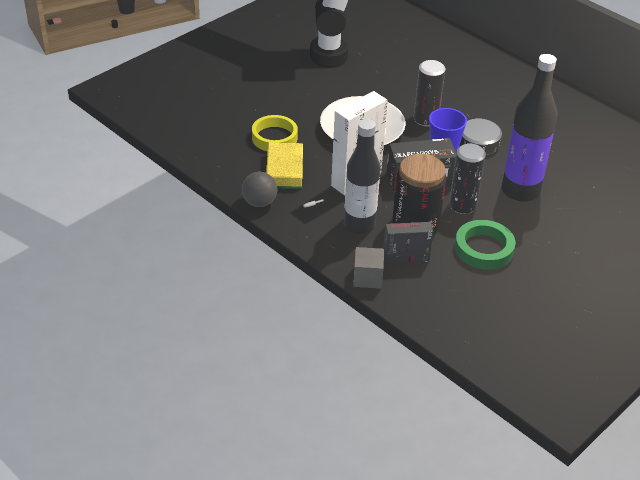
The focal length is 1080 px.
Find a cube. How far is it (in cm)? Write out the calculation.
Position in the image: (368, 267)
Endpoints: (367, 287), (370, 248)
Size in the image = sqrt((370 - 367)^2 + (287 - 248)^2) = 39 px
True size ≈ 6.8 cm
Distance from the camera = focal length * true size / size in the image = 1080 * 6.8 / 39 = 188.3 cm
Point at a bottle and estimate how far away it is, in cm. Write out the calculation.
Position in the image: (362, 182)
Endpoints: (346, 175), (379, 177)
Size in the image = sqrt((379 - 346)^2 + (177 - 175)^2) = 33 px
True size ≈ 5.9 cm
Distance from the camera = focal length * true size / size in the image = 1080 * 5.9 / 33 = 193.1 cm
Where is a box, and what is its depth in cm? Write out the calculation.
Position in the image: (407, 242)
Endpoints: (384, 243), (431, 241)
Size in the image = sqrt((431 - 384)^2 + (243 - 241)^2) = 47 px
True size ≈ 8.4 cm
Distance from the camera = focal length * true size / size in the image = 1080 * 8.4 / 47 = 193.0 cm
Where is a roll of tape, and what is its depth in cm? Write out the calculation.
Position in the image: (482, 258)
Endpoints: (455, 245), (514, 245)
Size in the image = 514 - 455 = 59 px
True size ≈ 10.7 cm
Distance from the camera = focal length * true size / size in the image = 1080 * 10.7 / 59 = 195.9 cm
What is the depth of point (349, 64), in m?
2.409
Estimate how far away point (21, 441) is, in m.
2.444
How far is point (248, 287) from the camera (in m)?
2.819
